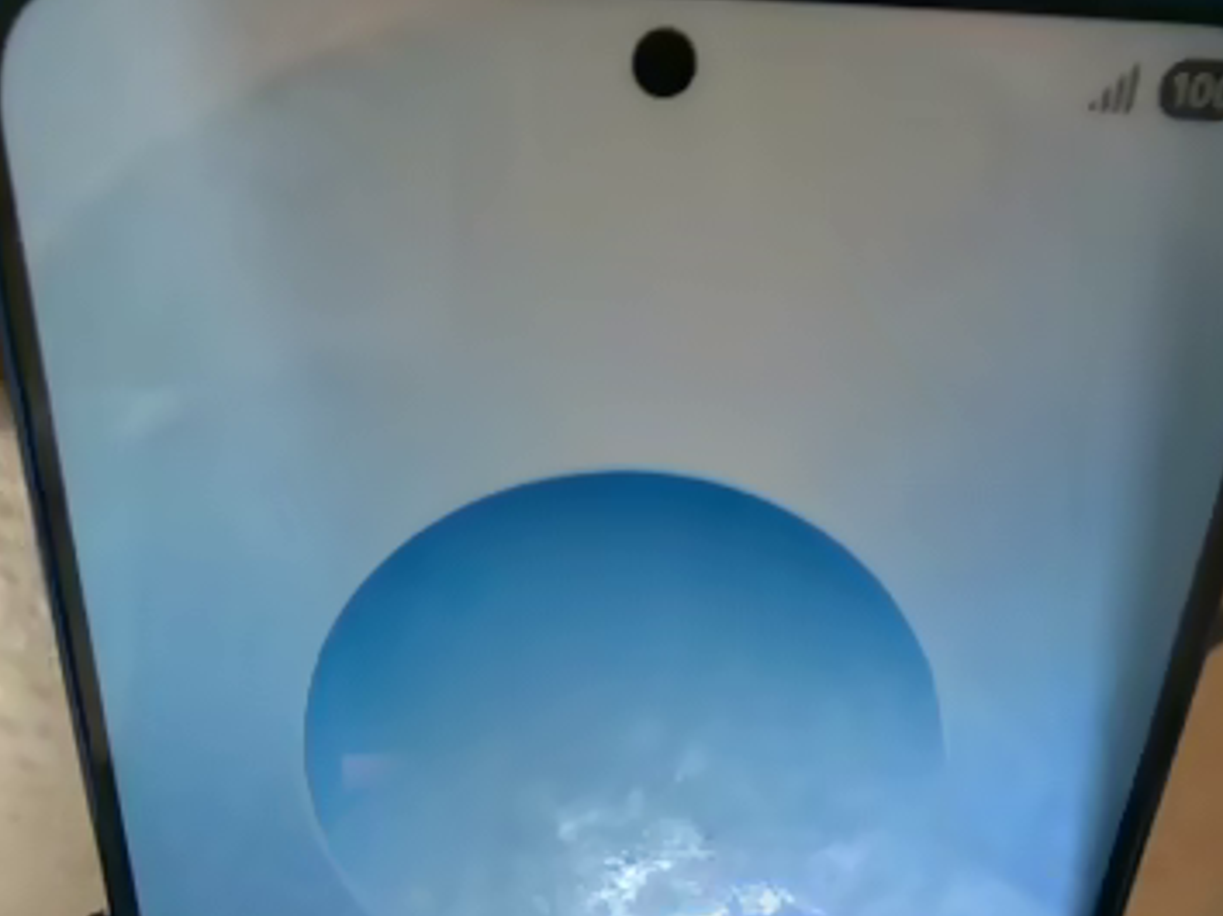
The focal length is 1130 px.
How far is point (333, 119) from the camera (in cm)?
6.1
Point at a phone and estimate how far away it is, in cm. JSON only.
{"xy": [654, 357], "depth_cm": 6.6}
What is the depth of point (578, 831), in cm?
8.0
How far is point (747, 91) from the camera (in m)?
0.060
